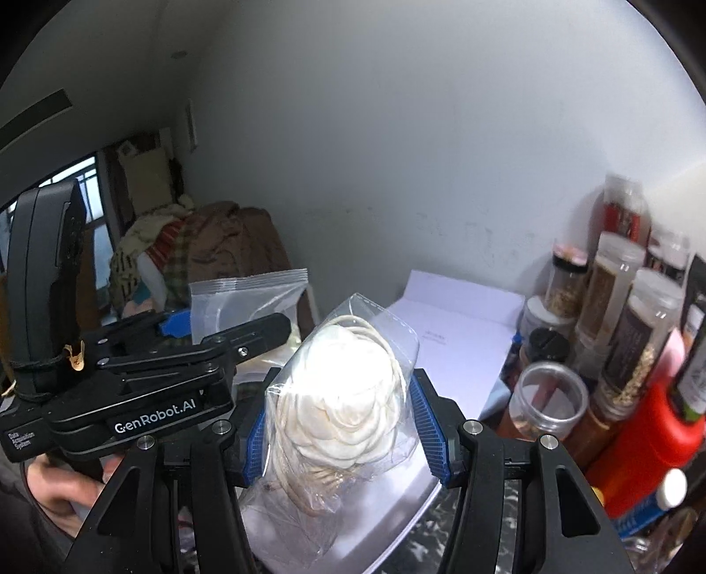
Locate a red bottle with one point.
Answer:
(653, 433)

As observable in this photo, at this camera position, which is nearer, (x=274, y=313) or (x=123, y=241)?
(x=274, y=313)

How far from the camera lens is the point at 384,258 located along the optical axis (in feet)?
1.979

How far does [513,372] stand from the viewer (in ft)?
1.022

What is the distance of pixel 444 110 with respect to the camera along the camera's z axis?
34.6 centimetres

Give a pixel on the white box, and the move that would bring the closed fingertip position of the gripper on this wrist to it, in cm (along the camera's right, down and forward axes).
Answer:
(459, 336), offset (16.2, 1.4, 24.6)

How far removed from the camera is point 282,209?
861mm

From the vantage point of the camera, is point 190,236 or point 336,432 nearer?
point 336,432

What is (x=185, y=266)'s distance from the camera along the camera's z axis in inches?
25.19

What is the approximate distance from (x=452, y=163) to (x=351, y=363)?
1.350 ft

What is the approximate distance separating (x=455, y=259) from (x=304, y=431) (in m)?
0.441

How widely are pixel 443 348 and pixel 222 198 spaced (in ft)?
4.665

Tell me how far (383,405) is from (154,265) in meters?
0.782

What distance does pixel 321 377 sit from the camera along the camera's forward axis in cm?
10.7

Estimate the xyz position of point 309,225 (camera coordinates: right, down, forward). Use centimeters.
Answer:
(-11.7, -22.6, 77.5)

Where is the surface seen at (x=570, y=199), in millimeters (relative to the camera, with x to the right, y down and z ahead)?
(308, -142, 263)

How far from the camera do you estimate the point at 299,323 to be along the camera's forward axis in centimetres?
86.4

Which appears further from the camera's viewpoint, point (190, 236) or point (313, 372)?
point (190, 236)

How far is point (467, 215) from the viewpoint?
409mm
